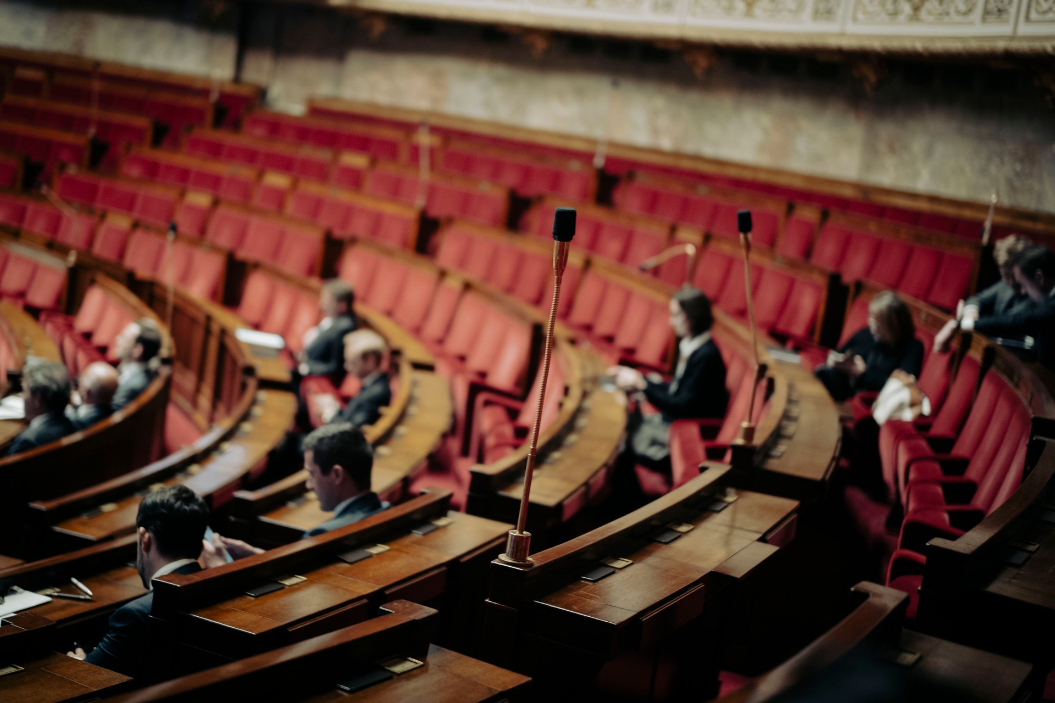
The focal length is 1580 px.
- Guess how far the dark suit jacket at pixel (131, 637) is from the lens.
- 463.9 cm
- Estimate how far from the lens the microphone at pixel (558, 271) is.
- 439.4 cm
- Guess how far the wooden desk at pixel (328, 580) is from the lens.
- 467.5 cm
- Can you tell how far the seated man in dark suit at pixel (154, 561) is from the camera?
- 492.8 cm
